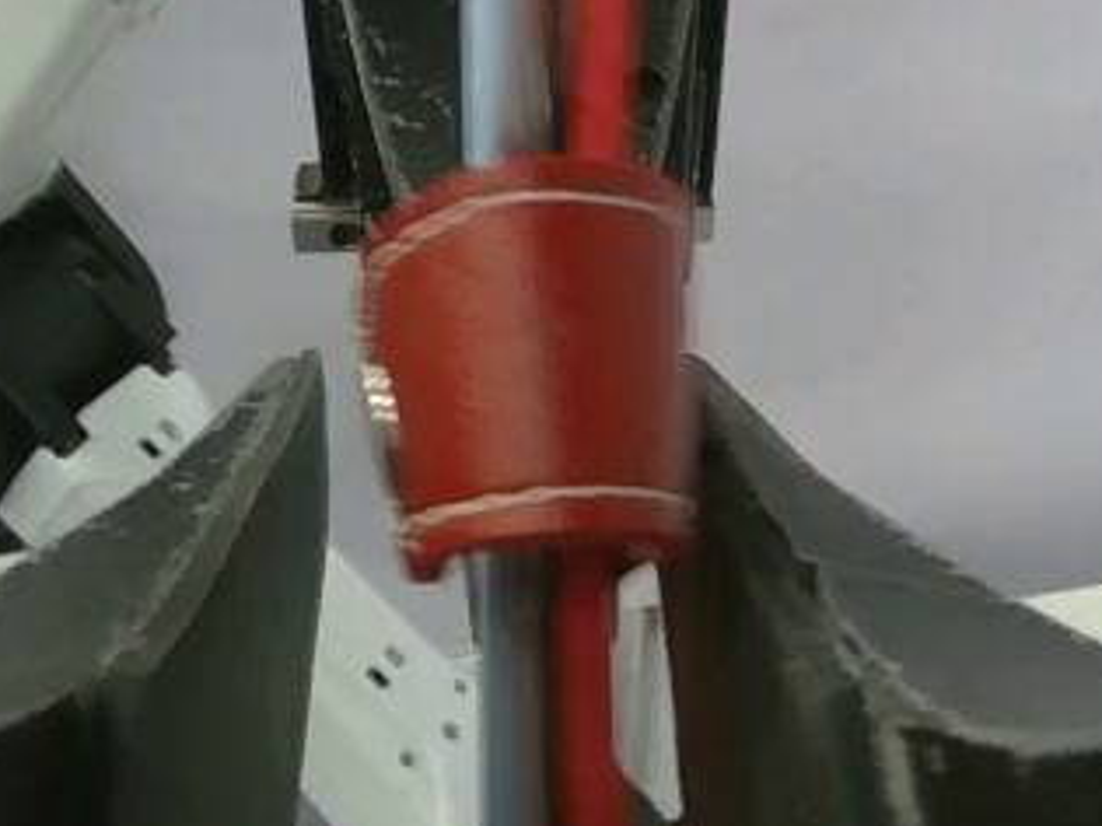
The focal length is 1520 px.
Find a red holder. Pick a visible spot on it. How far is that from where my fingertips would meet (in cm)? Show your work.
Where the fingertips would meet: at (486, 382), depth: about 15.0 cm
Red holder: at (526, 260), depth: about 11.2 cm
Forward = object depth - fingertip depth = 11.2 - 15.0 = -3.8 cm
Right of the fingertips: about 0.3 cm
Down from the fingertips: about -1.3 cm
Total distance = sqrt(forward^2 + right^2 + down^2) = sqrt((-3.8)^2 + 0.3^2 + (-1.3)^2) = 4.0 cm
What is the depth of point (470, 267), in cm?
11.4
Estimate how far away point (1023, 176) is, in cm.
71.1
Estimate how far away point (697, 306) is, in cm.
76.3
